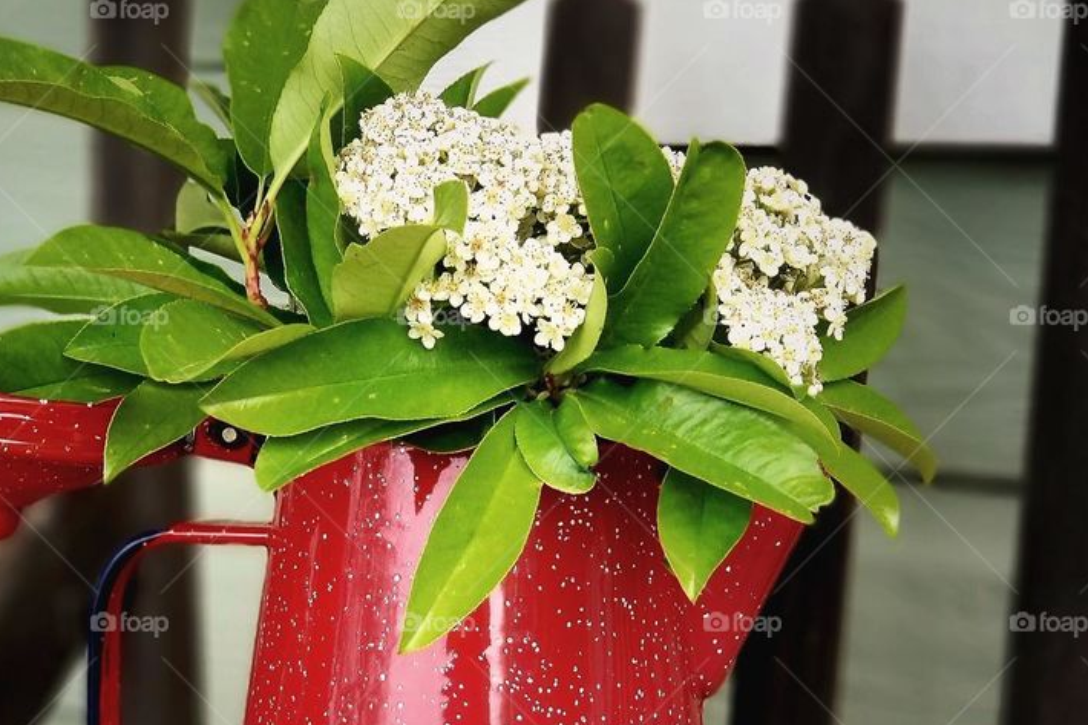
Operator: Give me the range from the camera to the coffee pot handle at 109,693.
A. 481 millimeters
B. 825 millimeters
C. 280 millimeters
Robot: B
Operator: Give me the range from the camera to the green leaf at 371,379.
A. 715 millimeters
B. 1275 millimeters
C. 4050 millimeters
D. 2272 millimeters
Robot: A
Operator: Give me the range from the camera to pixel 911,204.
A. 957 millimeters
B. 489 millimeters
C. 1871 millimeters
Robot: A
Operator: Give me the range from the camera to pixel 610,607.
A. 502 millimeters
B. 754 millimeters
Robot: B
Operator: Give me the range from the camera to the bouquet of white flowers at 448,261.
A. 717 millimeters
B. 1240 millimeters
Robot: A
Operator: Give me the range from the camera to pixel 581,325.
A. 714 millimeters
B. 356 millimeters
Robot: A
